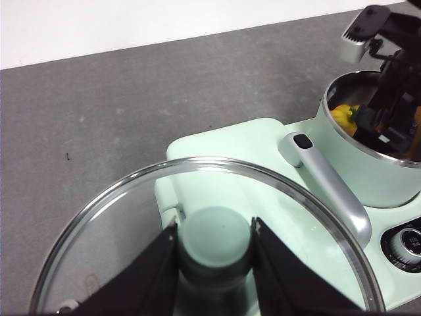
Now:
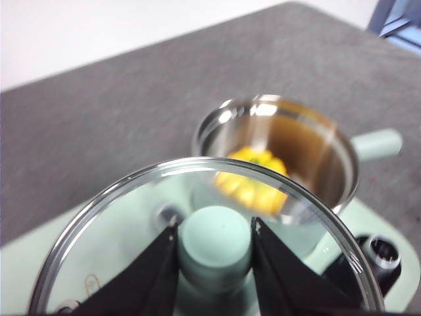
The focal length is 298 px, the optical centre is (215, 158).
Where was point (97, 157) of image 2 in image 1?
[230, 104]
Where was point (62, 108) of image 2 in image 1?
[206, 63]
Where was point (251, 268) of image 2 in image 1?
moved
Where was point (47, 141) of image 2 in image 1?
[194, 86]
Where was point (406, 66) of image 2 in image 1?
out of view
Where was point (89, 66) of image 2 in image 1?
[229, 33]
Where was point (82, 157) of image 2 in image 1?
[219, 102]
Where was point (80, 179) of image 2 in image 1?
[216, 117]
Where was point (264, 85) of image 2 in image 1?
hidden
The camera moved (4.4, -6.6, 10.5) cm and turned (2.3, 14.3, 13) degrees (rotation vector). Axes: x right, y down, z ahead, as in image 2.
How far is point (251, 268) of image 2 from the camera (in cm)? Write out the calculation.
In image 1: it moved, so can't triangulate
Depth by eye ≈ 11.8 cm
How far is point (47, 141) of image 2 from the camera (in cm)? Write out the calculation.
In image 1: (194, 86)
Lens distortion: small
Corrected for the turn = (194, 86) rotated by (-2.3, -14.3, -13) degrees = (102, 110)
Parallax in x = 102 − 47 = 55 px
Pixels from centre = 102 − 215 = -113 px
Depth = (focal length × move right − pixels from centre × move ahead) ÷ parallax = (298 × 4.4 − (-113) × 10.5) ÷ 55 = (1311.2 − (-1186.5)) ÷ 55 = 2497.7 ÷ 55 = 45.4 cm
